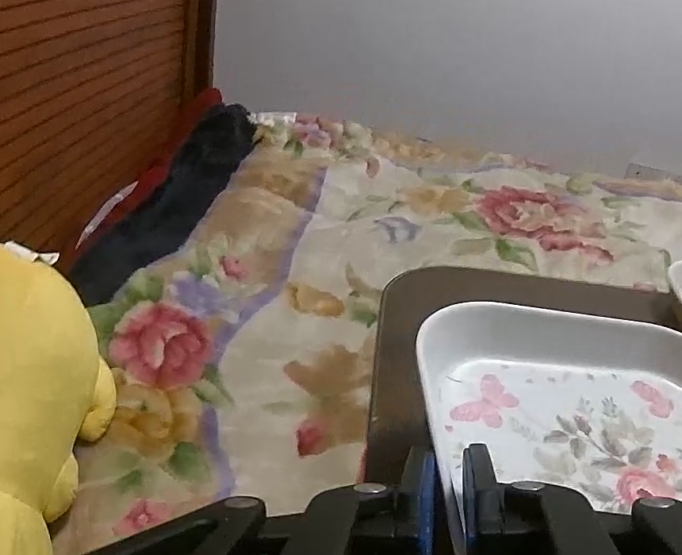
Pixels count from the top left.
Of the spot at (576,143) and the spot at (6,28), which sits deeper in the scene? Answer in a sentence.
Out of the spot at (576,143) and the spot at (6,28), the one further from the camera is the spot at (576,143).
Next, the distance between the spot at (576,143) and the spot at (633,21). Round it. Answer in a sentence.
The straight-line distance between the spot at (576,143) and the spot at (633,21) is 0.5 meters.
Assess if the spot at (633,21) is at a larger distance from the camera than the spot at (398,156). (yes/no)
yes
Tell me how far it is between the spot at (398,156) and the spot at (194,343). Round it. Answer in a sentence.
The distance from the spot at (398,156) to the spot at (194,343) is 0.8 meters.
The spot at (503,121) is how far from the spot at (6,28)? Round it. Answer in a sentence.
Measured point to point, the spot at (6,28) and the spot at (503,121) are 1.8 meters apart.
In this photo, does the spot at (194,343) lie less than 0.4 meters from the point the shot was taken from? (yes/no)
no
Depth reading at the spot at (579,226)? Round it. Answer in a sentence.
Along the camera's viewing axis, the spot at (579,226) is 1.1 meters out.
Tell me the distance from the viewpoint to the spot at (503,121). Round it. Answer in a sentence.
The camera sees the spot at (503,121) at a depth of 2.0 meters.
